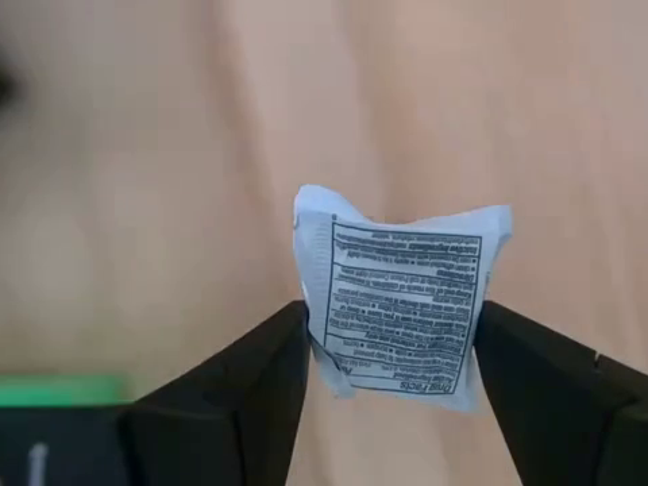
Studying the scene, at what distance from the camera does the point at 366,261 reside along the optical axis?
0.339ft

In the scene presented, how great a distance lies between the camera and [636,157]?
18.0 centimetres

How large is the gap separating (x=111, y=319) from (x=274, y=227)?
0.240 ft

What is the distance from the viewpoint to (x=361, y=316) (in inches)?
4.21

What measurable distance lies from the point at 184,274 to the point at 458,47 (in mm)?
146

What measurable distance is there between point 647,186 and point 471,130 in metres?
0.082

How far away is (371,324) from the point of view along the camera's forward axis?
107 mm

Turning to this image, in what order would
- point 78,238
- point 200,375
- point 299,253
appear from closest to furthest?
point 200,375 → point 299,253 → point 78,238

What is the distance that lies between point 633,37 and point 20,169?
0.260 meters

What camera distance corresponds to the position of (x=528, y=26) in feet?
0.590

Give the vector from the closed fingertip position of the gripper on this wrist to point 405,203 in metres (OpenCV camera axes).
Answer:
(0.016, -0.036, 0.070)

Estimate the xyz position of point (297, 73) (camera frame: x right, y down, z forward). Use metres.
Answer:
(-0.010, -0.069, 0.179)

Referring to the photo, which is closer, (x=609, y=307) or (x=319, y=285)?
(x=319, y=285)

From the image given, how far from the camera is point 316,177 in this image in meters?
0.178

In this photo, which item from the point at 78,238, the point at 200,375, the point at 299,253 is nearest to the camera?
the point at 200,375

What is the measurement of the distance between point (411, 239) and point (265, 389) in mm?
49

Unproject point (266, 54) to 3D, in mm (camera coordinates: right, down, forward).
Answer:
(-23, -76, 179)

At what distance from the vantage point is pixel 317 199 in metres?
0.103

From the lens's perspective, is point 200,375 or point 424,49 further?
point 424,49

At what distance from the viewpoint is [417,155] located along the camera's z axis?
17.9 centimetres

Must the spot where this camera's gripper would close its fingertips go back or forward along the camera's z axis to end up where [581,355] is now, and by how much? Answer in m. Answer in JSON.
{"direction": "back", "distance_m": 0.037}

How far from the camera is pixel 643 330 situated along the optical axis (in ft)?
0.587

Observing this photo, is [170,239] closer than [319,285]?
No

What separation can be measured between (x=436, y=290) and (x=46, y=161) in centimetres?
15.9

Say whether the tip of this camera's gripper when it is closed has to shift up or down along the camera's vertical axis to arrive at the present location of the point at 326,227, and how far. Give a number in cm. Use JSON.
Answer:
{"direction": "up", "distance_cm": 2.4}

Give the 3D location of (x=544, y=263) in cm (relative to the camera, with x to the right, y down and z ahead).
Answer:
(9.4, 0.9, 17.9)

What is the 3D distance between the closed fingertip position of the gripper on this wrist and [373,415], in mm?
86
